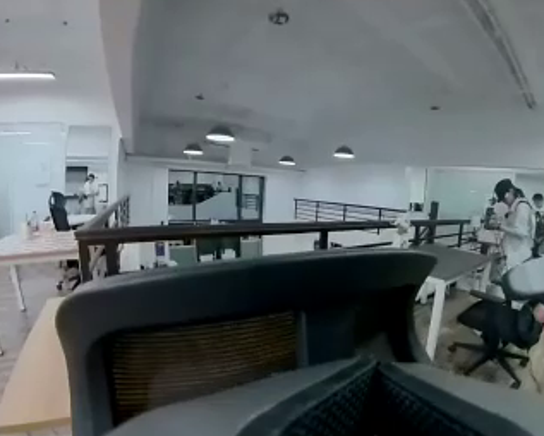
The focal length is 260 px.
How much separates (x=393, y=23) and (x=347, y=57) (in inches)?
45.59

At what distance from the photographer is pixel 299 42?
356.2 centimetres

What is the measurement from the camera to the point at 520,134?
3426mm

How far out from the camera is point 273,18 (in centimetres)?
229.6

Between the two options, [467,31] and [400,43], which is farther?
[400,43]

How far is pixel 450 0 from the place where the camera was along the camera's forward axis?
1896 millimetres

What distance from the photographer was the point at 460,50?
2.651m

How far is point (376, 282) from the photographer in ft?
0.552

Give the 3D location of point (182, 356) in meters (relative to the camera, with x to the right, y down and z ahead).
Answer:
(-0.058, 0.081, 0.152)

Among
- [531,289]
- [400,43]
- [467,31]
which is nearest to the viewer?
[531,289]

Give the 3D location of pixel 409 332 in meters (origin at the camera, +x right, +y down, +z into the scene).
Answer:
(0.138, 0.124, 0.230)

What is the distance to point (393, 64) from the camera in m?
3.596

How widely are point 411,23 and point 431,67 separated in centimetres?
119.7

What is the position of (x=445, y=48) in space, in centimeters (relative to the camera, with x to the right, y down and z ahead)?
(222.4, -253.5, 276.0)

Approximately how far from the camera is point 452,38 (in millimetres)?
2491

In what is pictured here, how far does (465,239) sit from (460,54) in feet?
10.060

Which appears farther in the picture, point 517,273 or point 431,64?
point 431,64

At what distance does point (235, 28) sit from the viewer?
3.391m

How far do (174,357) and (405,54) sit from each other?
4.464 metres

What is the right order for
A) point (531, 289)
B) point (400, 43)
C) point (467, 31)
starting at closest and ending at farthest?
point (531, 289) < point (467, 31) < point (400, 43)

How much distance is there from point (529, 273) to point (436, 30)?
384.1 centimetres

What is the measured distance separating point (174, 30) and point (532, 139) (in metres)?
6.498
